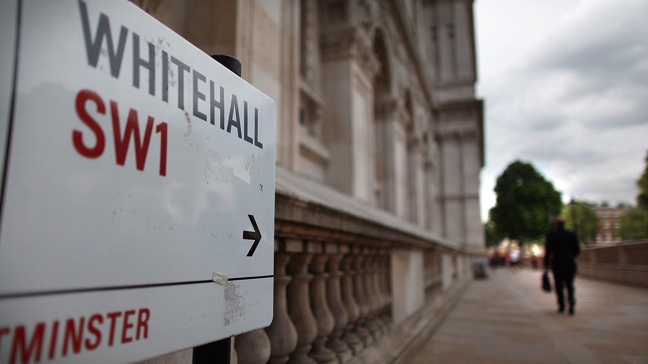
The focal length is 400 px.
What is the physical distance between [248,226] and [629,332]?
615 cm

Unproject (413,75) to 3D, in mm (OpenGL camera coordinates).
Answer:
(4262, 5125, -19078)

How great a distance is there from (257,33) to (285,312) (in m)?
4.44

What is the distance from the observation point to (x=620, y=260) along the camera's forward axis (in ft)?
45.3

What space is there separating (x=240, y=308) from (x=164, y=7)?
512 centimetres

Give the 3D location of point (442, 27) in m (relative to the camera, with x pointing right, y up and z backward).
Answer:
(9.11, 11.94, -30.73)

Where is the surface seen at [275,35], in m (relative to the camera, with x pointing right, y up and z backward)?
(-0.75, 2.25, -6.12)

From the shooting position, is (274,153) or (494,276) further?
(494,276)

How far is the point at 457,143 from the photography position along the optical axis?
1133 inches

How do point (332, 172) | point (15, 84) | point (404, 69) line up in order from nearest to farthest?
point (15, 84)
point (332, 172)
point (404, 69)

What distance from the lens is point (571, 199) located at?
24.1 metres

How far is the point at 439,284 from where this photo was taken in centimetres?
829

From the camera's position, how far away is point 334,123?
10250 mm

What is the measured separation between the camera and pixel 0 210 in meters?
0.61

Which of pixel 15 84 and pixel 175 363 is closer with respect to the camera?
pixel 15 84

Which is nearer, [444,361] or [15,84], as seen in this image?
[15,84]

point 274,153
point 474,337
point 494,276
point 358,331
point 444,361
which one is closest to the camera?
point 274,153

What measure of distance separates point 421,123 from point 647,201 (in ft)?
89.2

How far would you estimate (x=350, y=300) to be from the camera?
10.0ft

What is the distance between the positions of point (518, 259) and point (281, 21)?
33845 millimetres

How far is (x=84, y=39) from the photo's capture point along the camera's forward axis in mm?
749

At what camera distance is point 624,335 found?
16.6ft

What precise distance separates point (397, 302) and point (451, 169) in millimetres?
26029
